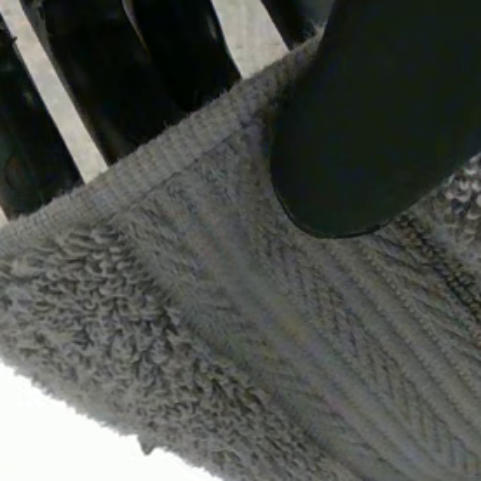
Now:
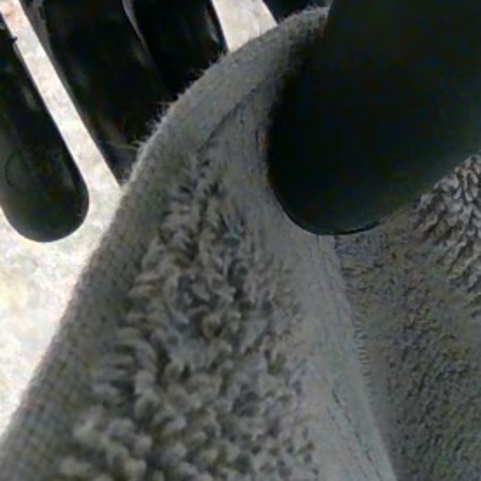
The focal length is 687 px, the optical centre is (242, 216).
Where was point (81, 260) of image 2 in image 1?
hidden
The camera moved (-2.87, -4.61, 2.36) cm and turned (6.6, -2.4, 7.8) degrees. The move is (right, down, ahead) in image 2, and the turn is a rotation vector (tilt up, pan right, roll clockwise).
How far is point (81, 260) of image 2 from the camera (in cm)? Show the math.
Same point in image 1: hidden, so can't triangulate
Depth ≈ 66.9 cm
